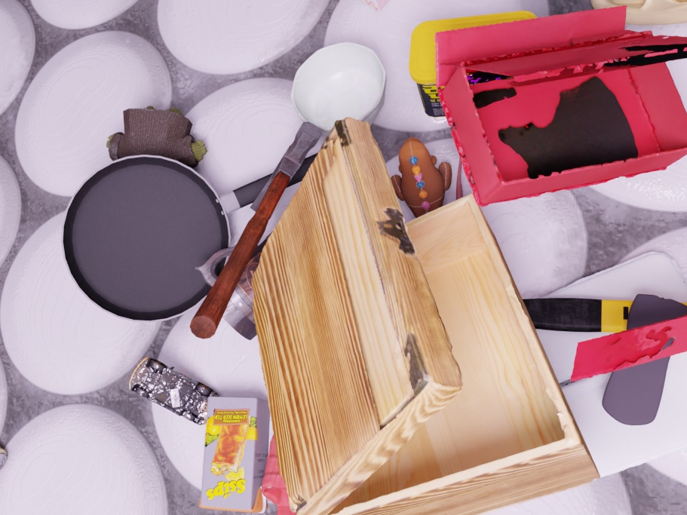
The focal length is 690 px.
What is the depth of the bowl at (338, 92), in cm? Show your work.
Edge pixels: (291, 85), (385, 85)
Actual size ≈ 11.5 cm
Apparent size = 385 - 291 = 94 px
Distance from the camera = focal length * actual size / apparent size = 690 * 11.5 / 94 = 84.4 cm
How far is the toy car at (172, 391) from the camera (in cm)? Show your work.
Edge pixels: (130, 377), (207, 415)
Actual size ≈ 10.5 cm
Apparent size = sqrt((207 - 130)^2 + (415 - 377)^2) = 86 px
Distance from the camera = focal length * actual size / apparent size = 690 * 10.5 / 86 = 84.2 cm
